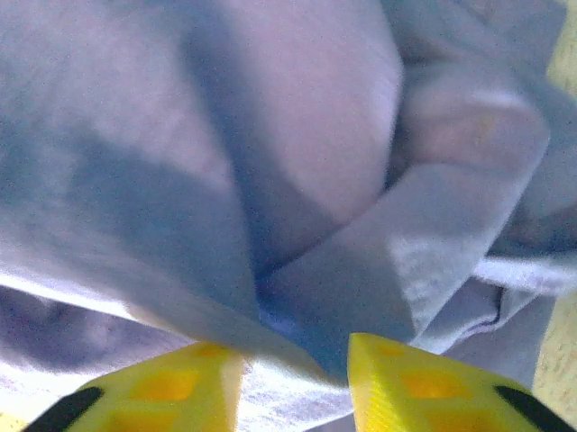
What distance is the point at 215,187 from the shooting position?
105mm

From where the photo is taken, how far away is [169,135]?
101mm

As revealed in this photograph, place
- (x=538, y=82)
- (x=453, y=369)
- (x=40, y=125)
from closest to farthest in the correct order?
1. (x=453, y=369)
2. (x=40, y=125)
3. (x=538, y=82)

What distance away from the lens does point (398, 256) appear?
11.1 centimetres

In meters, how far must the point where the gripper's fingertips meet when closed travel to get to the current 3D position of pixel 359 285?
0.029

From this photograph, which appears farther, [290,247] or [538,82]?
[538,82]

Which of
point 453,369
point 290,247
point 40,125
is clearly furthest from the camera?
point 290,247

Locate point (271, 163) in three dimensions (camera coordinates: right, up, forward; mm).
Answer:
(-6, 19, 117)

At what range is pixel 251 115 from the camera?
116 mm

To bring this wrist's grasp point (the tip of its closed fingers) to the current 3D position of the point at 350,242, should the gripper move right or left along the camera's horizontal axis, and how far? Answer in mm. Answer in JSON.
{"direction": "right", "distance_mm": 18}

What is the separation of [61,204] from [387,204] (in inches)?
3.74

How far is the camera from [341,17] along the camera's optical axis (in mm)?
119

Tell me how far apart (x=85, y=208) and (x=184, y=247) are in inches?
1.06

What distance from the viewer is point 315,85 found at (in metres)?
0.118

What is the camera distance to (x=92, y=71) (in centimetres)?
9.7

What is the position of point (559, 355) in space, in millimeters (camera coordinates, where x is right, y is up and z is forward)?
(125, -63, 161)

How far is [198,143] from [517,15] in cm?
16.6

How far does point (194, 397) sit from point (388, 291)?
0.067m

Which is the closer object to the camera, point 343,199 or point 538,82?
point 343,199

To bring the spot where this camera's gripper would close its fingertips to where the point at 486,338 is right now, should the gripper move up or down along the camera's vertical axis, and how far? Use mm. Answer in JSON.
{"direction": "down", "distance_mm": 20}

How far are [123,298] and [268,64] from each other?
85 millimetres

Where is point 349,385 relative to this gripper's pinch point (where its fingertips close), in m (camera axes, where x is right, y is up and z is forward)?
(0.016, -0.013, 0.007)

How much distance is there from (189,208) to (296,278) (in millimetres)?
39

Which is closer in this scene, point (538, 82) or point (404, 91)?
point (404, 91)

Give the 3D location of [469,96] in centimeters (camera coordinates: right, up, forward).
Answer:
(6.3, 4.3, 12.4)

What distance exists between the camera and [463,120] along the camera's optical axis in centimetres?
12.4

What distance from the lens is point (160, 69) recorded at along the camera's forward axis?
10.2cm
